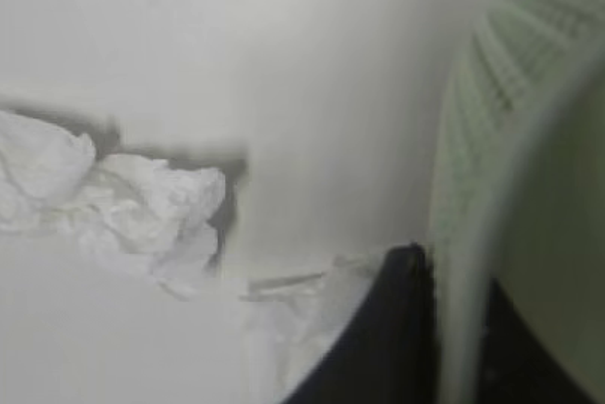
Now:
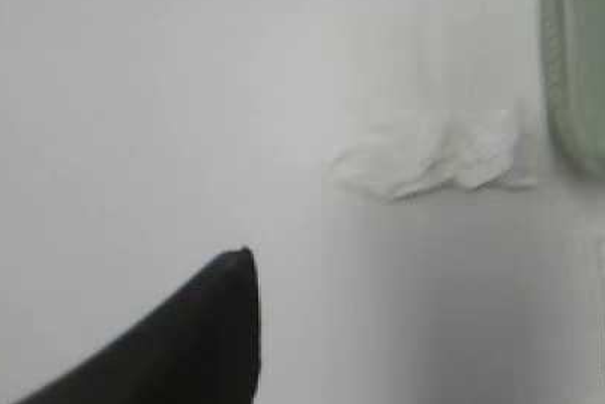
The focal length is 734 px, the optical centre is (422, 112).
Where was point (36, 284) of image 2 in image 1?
out of view
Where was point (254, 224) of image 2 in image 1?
out of view
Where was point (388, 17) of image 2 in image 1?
out of view
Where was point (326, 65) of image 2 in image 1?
out of view
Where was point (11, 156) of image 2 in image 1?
out of view
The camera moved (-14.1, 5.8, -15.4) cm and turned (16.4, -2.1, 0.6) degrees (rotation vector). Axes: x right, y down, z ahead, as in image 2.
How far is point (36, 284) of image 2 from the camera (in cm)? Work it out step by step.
Match in image 1: out of view, so can't triangulate
Estimated depth ≈ 36.4 cm
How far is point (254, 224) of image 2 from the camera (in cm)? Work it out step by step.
Match in image 1: out of view, so can't triangulate
Estimated depth ≈ 37.2 cm
